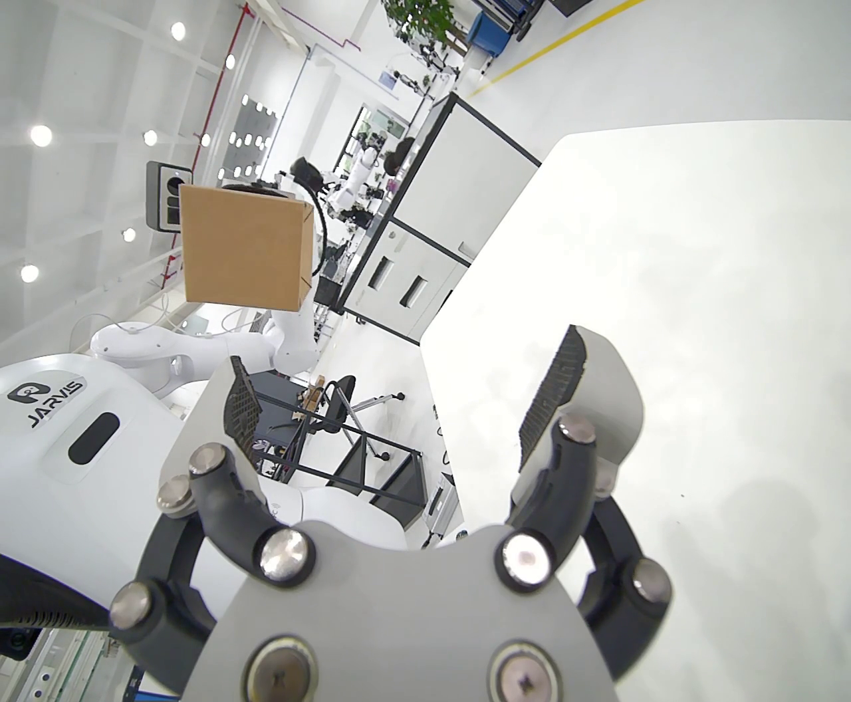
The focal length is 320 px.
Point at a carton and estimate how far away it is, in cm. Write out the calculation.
Location: (246, 248)
Opposite edges: (238, 305), (249, 192)
Span in the image = √((249 − 238)² + (305 − 192)²) = 114 px
True span ≈ 7.8 cm
Distance = focal length × true span / span in the image = 320 × 7.8 / 114 = 21.9 cm
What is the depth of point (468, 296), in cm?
74.2
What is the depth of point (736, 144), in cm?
31.5
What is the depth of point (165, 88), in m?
4.77
